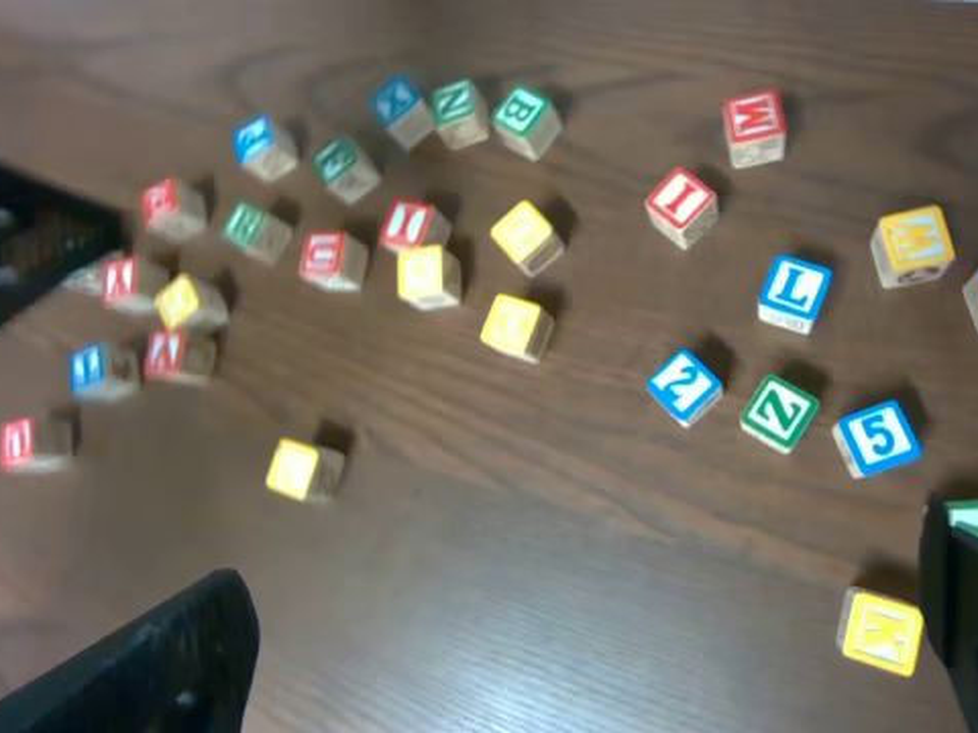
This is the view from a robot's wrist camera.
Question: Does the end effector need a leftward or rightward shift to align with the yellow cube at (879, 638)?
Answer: right

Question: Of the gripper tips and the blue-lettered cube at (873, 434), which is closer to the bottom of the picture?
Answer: the gripper tips

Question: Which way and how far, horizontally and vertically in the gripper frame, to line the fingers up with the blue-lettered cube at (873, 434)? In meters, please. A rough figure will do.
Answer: right: 0.15, down: 0.09

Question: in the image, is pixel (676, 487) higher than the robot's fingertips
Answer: yes

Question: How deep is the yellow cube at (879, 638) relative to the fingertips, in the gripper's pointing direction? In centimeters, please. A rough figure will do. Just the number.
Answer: 15

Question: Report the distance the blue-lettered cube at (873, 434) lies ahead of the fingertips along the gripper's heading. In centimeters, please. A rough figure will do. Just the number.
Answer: 21

